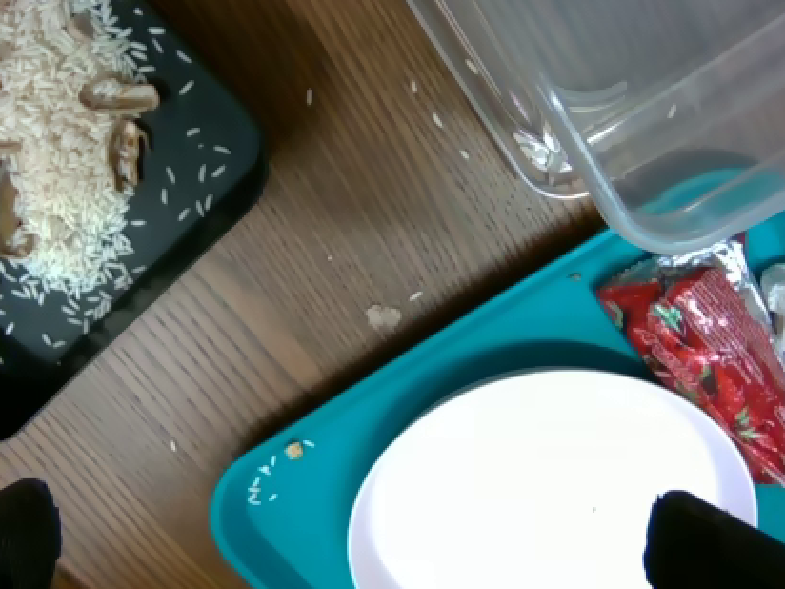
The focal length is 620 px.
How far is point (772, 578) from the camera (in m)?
0.068
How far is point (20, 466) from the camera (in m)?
0.308
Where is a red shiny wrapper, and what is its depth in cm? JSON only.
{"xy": [684, 319], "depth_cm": 23.8}
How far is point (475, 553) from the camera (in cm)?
31.0
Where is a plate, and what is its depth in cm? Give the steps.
Location: (498, 525)
Endpoints: (354, 504), (754, 500)
Size in pixels = sqrt((754 - 354)**2 + (504 - 500)**2) = 400 px
Actual size ~ 18.0 cm
Distance from the camera = focal length * actual size / size in pixels = 620 * 18.0 / 400 = 27.9 cm
